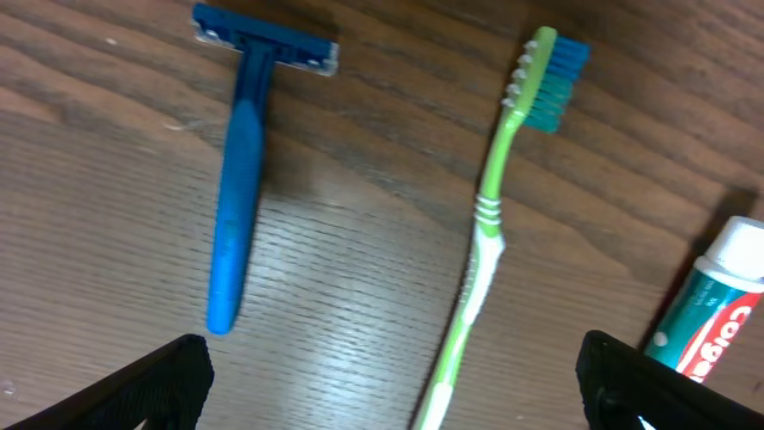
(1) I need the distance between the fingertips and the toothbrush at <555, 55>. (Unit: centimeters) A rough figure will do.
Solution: 10 centimetres
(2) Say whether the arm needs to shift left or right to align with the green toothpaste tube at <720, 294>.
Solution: right
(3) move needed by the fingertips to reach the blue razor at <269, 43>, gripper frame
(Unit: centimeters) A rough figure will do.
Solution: 3 centimetres left, 7 centimetres up and 5 centimetres forward
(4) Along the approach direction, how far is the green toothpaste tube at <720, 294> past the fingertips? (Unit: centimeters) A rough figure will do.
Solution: 5 centimetres
